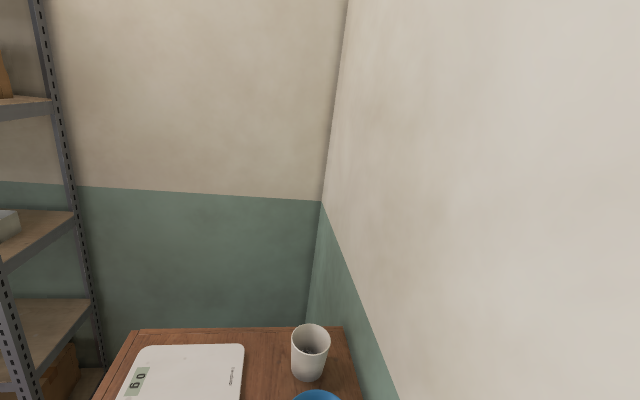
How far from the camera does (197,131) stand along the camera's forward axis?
1.055 metres

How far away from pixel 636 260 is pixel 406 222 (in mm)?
301

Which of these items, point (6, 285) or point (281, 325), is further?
point (281, 325)

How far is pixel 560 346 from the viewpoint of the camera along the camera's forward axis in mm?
222

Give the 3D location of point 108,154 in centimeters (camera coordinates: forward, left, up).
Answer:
(104.1, 75.0, 16.1)

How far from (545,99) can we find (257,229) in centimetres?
110.3

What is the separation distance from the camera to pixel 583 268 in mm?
209

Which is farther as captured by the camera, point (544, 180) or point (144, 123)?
point (144, 123)

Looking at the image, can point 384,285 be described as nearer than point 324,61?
Yes

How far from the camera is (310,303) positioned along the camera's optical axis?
1335mm

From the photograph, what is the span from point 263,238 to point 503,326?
1061mm

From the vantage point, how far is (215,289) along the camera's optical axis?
1311 millimetres

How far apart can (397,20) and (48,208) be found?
4.307ft

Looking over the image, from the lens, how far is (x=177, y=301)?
1306 millimetres

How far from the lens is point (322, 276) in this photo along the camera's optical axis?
43.63 inches

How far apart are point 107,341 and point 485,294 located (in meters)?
1.626

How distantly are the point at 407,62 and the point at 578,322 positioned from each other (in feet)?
1.454

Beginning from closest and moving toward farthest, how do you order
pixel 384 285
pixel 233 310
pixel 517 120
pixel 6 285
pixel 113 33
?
1. pixel 517 120
2. pixel 384 285
3. pixel 6 285
4. pixel 113 33
5. pixel 233 310

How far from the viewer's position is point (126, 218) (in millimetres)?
1135

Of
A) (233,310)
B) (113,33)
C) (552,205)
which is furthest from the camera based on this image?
(233,310)

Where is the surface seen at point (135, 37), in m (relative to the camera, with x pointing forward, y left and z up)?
(0.926, 0.581, 0.512)

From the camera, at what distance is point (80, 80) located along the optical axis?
0.947 m

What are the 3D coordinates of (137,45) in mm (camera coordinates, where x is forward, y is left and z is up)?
(934, 580, 491)
